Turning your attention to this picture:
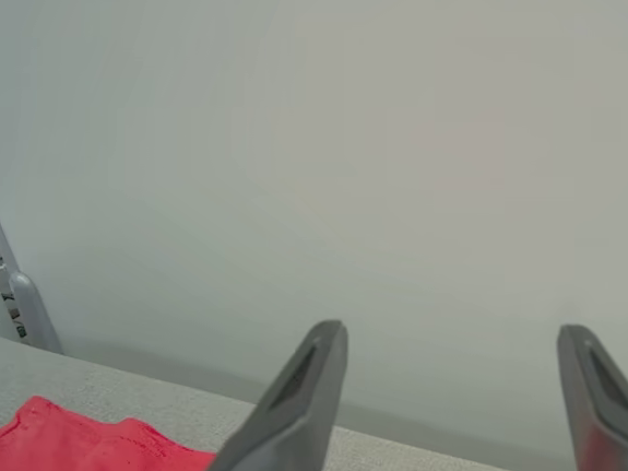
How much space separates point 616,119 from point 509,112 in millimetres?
84

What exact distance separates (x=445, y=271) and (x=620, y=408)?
0.46 meters

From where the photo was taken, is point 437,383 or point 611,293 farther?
point 437,383

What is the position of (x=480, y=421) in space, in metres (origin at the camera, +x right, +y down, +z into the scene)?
(0.192, 0.219, 0.591)

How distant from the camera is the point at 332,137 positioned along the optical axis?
517 mm

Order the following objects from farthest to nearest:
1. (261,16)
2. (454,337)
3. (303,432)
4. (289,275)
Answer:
(289,275), (454,337), (261,16), (303,432)

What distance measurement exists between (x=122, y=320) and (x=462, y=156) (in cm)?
57.6

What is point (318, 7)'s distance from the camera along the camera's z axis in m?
0.47

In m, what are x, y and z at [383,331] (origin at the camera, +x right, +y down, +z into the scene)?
(0.078, 0.109, 0.600)

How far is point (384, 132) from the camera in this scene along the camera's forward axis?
489 millimetres

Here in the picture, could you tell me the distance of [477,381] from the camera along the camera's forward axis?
567 mm

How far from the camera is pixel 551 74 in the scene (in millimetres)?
394

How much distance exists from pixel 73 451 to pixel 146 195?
1.060 ft

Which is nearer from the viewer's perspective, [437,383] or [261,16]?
[261,16]

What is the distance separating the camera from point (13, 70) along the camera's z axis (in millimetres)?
681

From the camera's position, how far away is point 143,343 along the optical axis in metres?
0.83

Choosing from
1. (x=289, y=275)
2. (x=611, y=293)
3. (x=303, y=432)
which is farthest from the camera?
(x=289, y=275)

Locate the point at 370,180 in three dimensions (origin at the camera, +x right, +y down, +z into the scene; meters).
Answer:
(0.054, -0.052, 0.518)

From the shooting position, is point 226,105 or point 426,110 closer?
point 426,110

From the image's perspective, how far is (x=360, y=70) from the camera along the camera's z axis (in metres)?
0.47

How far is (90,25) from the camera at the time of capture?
0.60 metres

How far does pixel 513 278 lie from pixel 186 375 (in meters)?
0.53

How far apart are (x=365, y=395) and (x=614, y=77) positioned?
1.512 feet
